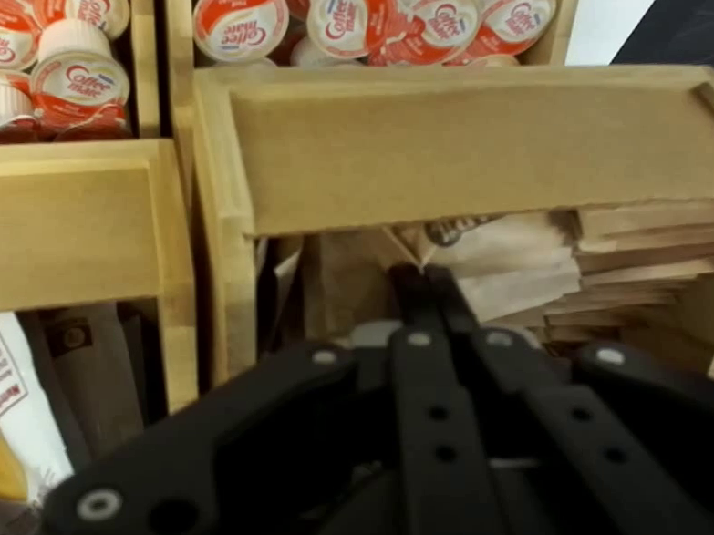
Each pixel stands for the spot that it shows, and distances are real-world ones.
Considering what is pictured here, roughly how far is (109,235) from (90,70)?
101mm

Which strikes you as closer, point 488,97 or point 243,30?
point 488,97

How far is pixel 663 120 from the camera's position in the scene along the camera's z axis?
0.194 meters

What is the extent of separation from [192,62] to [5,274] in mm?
111

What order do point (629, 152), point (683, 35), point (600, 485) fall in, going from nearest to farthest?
point (600, 485)
point (629, 152)
point (683, 35)

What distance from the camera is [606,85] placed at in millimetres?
199

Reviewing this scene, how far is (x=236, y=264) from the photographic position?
14.7cm

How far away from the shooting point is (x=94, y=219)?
16.8cm

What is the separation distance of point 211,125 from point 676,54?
72.43 inches

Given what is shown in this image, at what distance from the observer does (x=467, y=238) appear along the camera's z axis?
0.176 m

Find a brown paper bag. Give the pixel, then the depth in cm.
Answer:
(498, 260), 18.3 cm

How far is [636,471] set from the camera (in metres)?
0.089

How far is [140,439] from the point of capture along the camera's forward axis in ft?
0.315

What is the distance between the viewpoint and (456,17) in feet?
0.828

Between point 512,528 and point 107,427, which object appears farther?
point 107,427

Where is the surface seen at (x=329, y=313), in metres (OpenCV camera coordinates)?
(-0.007, 0.012, 0.171)

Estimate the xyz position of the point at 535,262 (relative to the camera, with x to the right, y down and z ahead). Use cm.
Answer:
(4.8, -0.2, 18.8)

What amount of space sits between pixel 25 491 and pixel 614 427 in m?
0.140
